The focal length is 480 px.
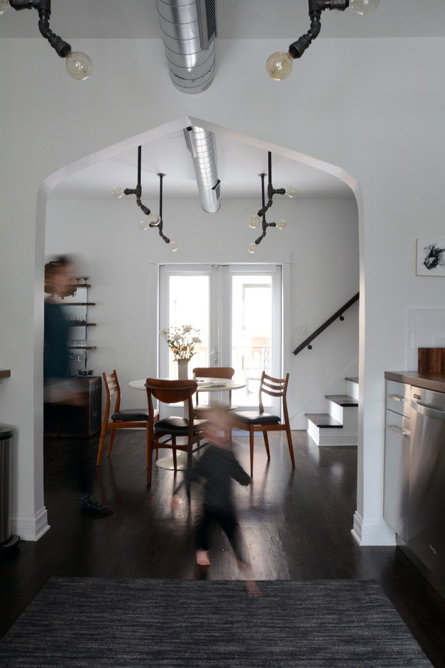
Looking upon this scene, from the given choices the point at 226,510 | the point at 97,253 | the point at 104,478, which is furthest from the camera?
the point at 97,253

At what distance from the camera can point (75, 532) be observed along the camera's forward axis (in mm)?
3170

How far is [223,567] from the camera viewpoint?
2709 millimetres

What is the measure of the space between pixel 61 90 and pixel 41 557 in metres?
2.95

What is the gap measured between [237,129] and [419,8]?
128 centimetres

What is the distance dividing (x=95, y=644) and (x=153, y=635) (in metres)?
0.24

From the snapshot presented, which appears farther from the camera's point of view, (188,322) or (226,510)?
(188,322)

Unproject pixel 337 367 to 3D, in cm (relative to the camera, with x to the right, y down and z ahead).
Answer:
(163, 47, 682)

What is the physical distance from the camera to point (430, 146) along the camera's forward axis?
10.4 ft

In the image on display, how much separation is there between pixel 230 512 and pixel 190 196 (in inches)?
193

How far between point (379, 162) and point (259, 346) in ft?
13.6

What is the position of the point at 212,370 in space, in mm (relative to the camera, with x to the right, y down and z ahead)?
(-117, 431, 5742)

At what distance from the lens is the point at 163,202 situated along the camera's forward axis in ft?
22.8

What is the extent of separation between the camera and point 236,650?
76.3 inches

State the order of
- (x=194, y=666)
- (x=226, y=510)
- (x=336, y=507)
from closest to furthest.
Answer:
(x=194, y=666) < (x=226, y=510) < (x=336, y=507)

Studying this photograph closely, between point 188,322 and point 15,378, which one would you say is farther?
point 188,322

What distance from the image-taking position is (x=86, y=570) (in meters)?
2.64

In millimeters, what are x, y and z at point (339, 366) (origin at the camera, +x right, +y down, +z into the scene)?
(1660, 464, 6816)

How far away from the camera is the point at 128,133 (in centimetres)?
318

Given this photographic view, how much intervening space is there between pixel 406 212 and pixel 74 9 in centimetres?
243

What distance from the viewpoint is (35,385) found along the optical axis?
3.14 m

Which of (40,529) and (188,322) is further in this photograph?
(188,322)

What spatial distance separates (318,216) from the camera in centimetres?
686
